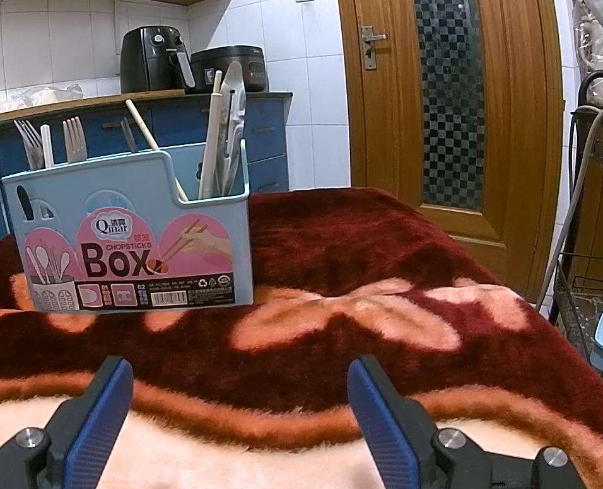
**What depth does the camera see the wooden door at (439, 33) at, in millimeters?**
1249 mm

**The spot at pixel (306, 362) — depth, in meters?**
0.205 m

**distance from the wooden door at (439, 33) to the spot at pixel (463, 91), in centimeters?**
23.7 cm

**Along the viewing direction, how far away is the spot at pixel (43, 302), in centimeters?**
25.6 cm

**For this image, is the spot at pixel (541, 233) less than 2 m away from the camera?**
yes

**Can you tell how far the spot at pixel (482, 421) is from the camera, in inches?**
6.0 in

